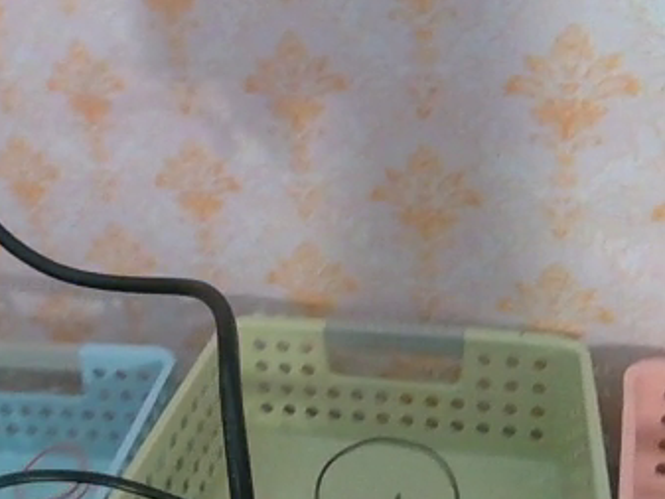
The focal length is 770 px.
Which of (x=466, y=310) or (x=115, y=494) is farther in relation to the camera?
(x=466, y=310)

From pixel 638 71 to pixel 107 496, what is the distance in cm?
31.3

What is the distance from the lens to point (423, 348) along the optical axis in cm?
44.7

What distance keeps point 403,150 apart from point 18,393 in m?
0.281

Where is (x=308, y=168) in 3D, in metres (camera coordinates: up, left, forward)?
(0.046, 0.015, 0.445)

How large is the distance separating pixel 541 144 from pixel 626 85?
0.047 m

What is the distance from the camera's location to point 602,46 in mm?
366

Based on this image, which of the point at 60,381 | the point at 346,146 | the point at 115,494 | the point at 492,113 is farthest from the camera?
the point at 60,381

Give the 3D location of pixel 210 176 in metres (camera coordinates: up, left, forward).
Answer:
(0.045, 0.076, 0.471)

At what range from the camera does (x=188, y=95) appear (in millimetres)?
451

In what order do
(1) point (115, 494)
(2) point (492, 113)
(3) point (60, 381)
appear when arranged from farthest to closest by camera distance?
(3) point (60, 381) > (2) point (492, 113) > (1) point (115, 494)

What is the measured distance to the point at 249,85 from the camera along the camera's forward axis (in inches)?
17.12

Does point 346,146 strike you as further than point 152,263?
No

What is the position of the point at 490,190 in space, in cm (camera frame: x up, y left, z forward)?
(3.1, -8.1, 41.4)

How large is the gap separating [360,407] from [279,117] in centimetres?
18.1

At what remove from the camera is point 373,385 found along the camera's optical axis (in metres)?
0.465

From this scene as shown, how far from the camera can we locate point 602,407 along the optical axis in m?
0.434

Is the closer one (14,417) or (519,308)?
(519,308)

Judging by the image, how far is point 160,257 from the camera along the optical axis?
0.514 metres

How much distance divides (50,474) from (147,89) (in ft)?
0.794

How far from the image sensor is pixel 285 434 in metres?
0.489

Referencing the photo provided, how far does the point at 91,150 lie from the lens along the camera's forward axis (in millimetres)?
494

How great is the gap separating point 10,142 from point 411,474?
0.344m
